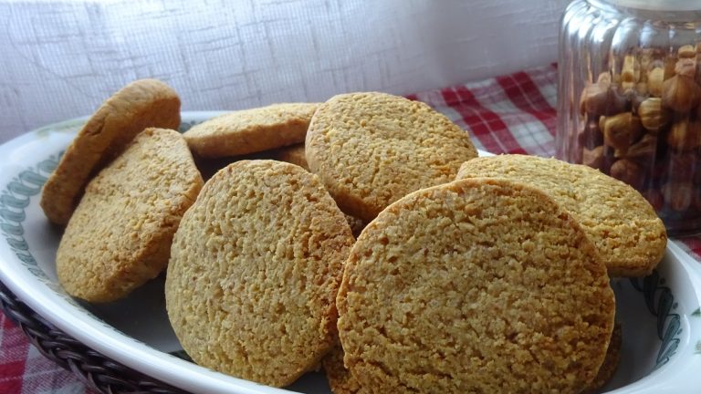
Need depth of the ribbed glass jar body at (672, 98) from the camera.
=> 43 centimetres
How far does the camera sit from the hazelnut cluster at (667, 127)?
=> 44 centimetres
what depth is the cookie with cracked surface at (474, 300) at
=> 30 centimetres
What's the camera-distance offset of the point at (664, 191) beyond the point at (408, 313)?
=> 15 centimetres
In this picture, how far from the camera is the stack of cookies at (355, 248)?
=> 31 centimetres
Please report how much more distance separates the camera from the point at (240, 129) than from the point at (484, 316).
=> 7 centimetres
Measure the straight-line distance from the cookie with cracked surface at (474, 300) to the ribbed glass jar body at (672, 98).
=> 16 centimetres
